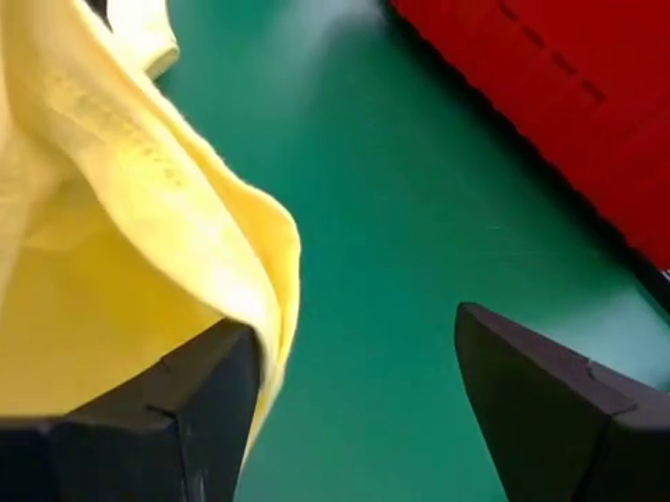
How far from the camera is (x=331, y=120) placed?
330 mm

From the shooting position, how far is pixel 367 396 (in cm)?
21.0

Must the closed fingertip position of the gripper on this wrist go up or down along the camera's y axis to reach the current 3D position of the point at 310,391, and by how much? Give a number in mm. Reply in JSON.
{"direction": "down", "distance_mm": 42}

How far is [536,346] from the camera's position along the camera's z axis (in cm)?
8.1

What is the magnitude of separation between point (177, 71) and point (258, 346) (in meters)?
0.25

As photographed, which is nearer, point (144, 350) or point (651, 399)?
point (651, 399)

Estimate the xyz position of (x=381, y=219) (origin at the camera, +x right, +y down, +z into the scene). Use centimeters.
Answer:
(2.9, -2.0, 29.0)

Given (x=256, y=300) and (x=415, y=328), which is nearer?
(x=256, y=300)

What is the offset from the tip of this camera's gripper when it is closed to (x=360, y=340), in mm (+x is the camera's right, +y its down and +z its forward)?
(6, 26, 117)

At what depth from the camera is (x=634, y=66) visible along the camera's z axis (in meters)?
0.34

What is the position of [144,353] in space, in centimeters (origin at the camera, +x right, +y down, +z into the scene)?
(-6.9, 3.7, 16.1)

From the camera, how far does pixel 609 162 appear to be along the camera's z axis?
0.38 meters

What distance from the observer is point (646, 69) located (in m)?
0.34

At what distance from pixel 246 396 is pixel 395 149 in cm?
28.8

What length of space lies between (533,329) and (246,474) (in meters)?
0.21

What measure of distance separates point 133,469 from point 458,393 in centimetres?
21.5

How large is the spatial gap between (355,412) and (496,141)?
331 mm

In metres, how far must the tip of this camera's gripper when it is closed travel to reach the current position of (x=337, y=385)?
0.10

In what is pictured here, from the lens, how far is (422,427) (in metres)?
0.21

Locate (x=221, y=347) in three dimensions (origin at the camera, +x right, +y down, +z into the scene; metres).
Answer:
(-0.019, 0.017, 0.077)

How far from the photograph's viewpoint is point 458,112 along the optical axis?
0.44m

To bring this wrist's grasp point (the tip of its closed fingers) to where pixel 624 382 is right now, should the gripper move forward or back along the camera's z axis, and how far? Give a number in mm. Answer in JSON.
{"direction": "back", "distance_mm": 43}

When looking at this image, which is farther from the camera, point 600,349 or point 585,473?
point 600,349

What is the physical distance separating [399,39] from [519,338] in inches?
18.08

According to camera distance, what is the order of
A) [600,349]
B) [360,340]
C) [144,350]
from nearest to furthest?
[144,350] → [360,340] → [600,349]

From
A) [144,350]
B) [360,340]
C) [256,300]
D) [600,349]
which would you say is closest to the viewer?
[256,300]

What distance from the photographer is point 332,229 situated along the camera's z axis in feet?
0.86
